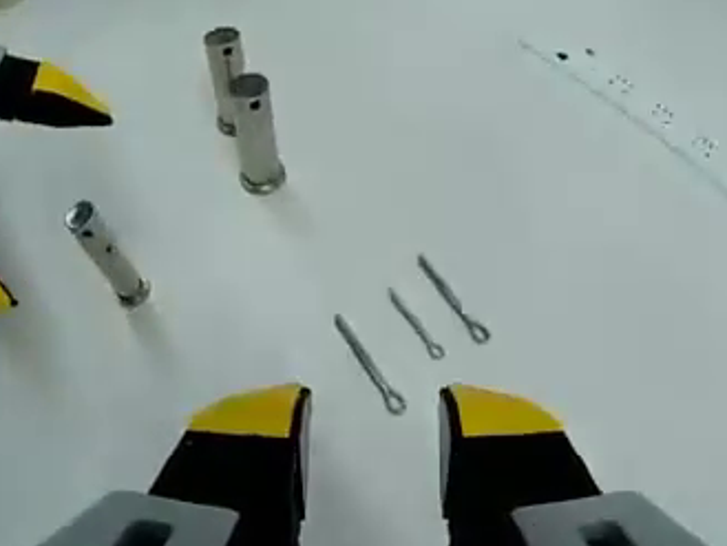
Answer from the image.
Prompt: Tell me the distance from the viewpoint to point x=538, y=49. (Unit: mm)
Response: 330 mm

Prompt: Is point x=23, y=80 more than 370 mm from where the picture was taken?
Response: no

Prompt: Where along the depth axis is point x=330, y=12, counting from the camera in mm?
Response: 343 mm

